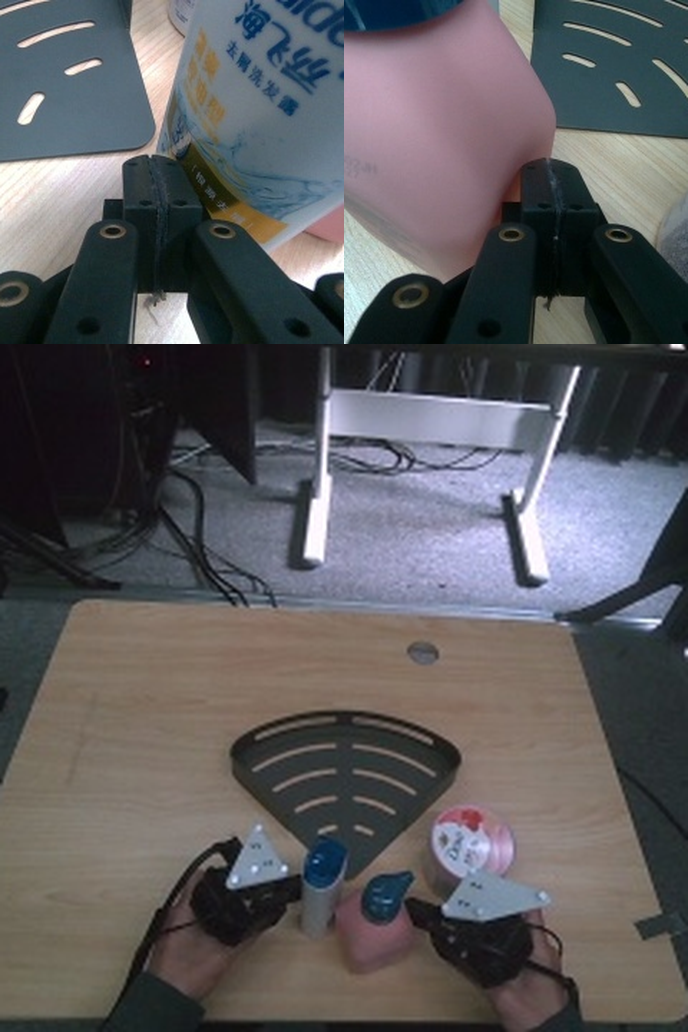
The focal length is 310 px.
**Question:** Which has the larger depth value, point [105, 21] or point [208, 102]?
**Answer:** point [105, 21]

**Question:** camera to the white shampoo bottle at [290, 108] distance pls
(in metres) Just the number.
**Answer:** 0.072

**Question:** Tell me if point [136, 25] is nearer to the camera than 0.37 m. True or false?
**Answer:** True

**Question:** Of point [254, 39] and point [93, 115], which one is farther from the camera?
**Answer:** point [93, 115]

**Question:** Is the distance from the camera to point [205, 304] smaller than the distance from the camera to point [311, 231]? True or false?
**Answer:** True

